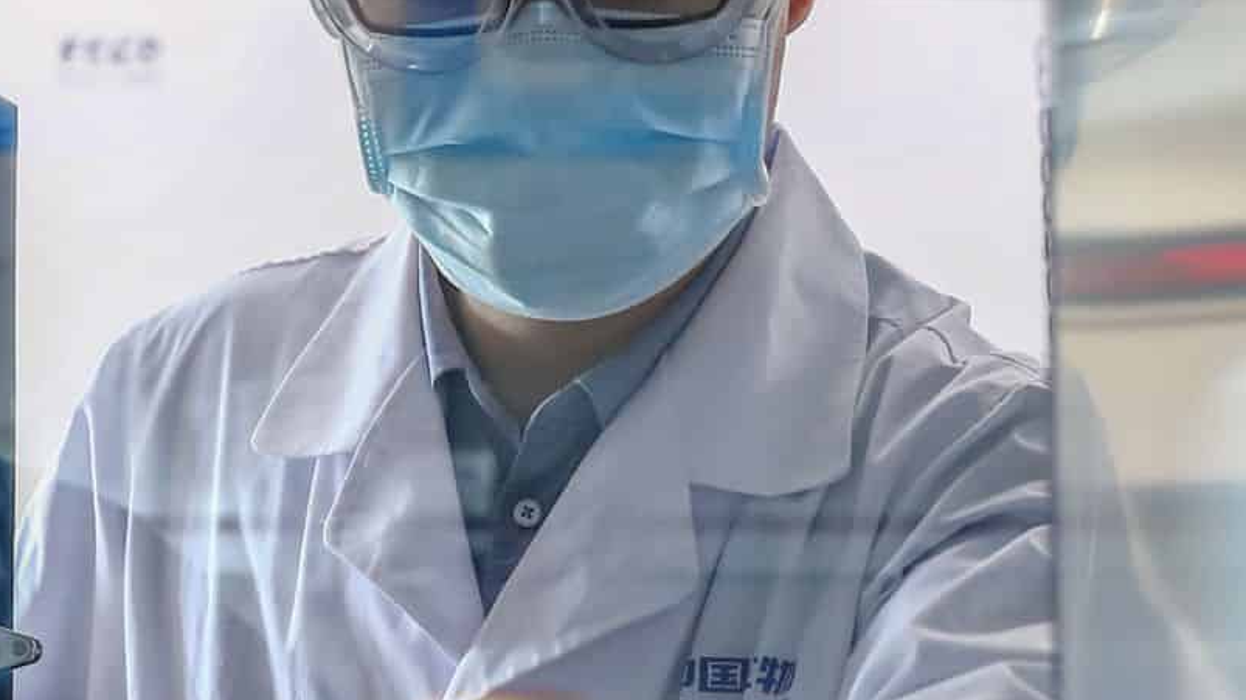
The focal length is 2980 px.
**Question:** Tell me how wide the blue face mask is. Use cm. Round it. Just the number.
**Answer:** 15

